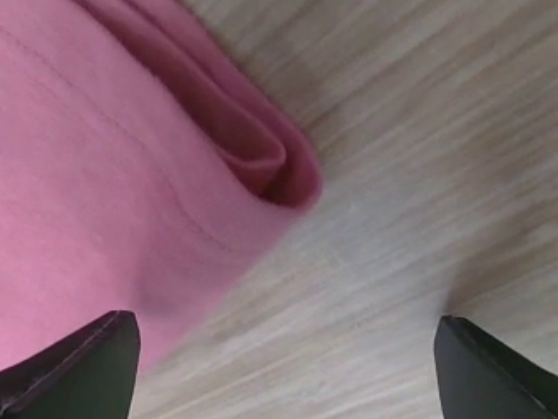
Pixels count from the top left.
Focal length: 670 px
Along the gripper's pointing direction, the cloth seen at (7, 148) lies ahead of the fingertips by 4.3 centimetres.
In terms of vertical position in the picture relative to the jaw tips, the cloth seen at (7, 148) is further up.
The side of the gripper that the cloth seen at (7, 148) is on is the left.
